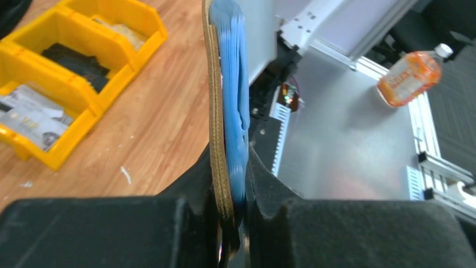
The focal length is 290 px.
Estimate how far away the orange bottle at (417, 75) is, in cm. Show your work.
Real size ≈ 10.6 cm
Opposite edges: (405, 56), (427, 89)
Size in the image = √((427 - 405)² + (89 - 56)²) = 40 px
Distance from the camera = focal length · real size / size in the image = 290 · 10.6 / 40 = 76.8 cm
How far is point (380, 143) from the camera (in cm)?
74.8
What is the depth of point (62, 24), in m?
0.531
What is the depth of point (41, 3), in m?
0.609
